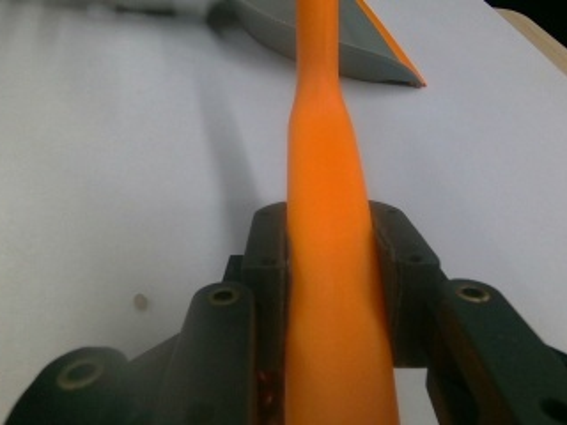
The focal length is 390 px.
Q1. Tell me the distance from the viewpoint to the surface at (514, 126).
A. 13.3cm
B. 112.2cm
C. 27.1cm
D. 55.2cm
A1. C

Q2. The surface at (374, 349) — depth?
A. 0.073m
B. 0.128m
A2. A

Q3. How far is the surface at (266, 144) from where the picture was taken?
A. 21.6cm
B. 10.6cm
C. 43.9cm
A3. A

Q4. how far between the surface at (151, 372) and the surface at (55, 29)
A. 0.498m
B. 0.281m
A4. B

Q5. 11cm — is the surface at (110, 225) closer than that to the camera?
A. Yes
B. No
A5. B

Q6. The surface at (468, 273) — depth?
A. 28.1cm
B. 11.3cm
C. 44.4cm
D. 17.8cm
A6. D

